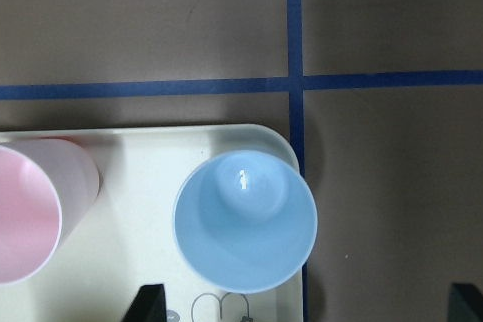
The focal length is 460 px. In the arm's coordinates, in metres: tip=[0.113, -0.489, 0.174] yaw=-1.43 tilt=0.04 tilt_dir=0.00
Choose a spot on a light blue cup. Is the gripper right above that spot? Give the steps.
Light blue cup: at (245, 215)
Spot straight below the gripper: (297, 209)
Gap right in the picture ~ -0.035 m
Gap up in the picture ~ -0.016 m
Picture right, in the arm's axes = (cos(yaw), sin(yaw)) = (cos(-1.43), sin(-1.43)) = (0.140, -0.990)
Picture up, in the arm's axes = (-sin(yaw), cos(yaw)) = (0.990, 0.140)
Move = gap right * picture right + gap up * picture up = -0.035 * (0.140, -0.990) + (-0.016) * (0.990, 0.140) = (-0.021, 0.032) m
New position = tip + move = (0.113, -0.489) + (-0.021, 0.032) = (0.092, -0.457) m
Distance to move = sqrt((-0.021)**2 + 0.032**2) = 0.038 m
Lined up (within 0.02 m)? 0.038 >= 0.02, so no
